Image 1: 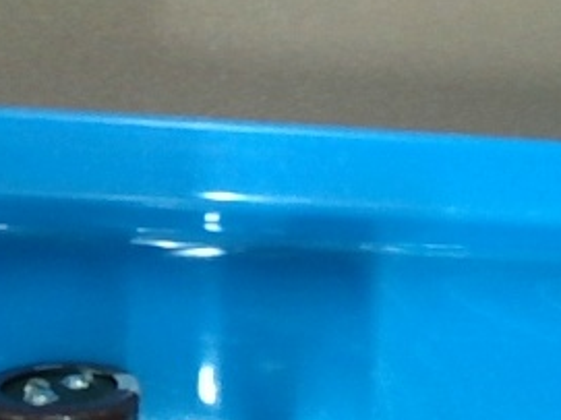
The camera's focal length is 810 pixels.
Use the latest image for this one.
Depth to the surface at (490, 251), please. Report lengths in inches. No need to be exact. 6 inches
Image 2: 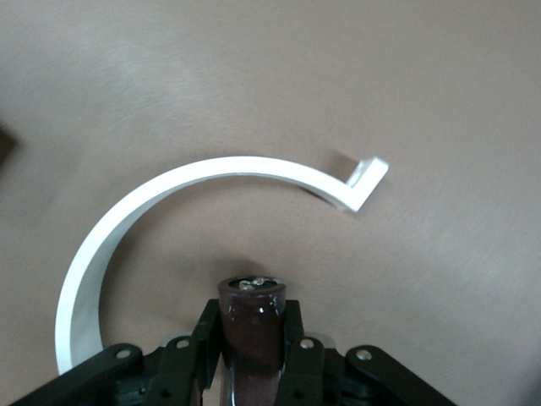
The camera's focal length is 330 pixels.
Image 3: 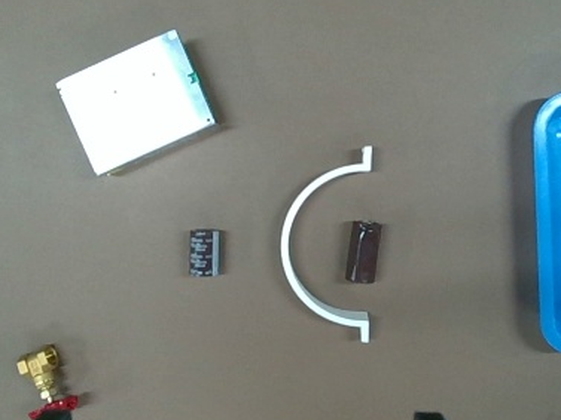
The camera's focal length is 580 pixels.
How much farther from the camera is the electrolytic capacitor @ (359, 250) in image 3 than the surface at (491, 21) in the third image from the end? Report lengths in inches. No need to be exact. 16 inches
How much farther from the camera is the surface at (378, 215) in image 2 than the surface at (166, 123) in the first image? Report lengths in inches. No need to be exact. 2 inches
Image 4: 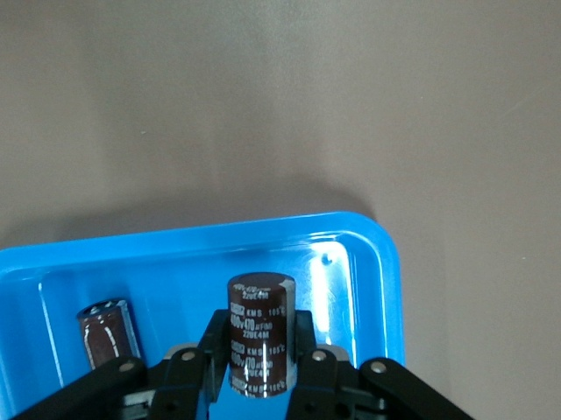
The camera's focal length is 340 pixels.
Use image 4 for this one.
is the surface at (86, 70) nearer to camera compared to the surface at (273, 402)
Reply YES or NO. YES
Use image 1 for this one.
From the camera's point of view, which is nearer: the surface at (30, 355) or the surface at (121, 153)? The surface at (121, 153)
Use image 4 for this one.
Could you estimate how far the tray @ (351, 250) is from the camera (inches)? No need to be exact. 9 inches
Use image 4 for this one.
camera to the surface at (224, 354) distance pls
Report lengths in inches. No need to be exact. 6 inches
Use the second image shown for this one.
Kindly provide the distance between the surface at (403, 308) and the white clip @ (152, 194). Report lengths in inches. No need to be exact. 5 inches
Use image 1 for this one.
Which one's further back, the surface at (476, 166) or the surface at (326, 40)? The surface at (326, 40)
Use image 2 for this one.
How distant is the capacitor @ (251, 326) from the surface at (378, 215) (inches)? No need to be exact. 3 inches
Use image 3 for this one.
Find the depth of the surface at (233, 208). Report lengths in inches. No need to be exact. 24 inches
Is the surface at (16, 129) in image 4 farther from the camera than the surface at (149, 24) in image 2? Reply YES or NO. YES
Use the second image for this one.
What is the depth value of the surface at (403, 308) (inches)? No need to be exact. 7 inches
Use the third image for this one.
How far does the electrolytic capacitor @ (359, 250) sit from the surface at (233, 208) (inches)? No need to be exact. 5 inches
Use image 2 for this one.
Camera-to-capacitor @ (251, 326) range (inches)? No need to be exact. 5 inches
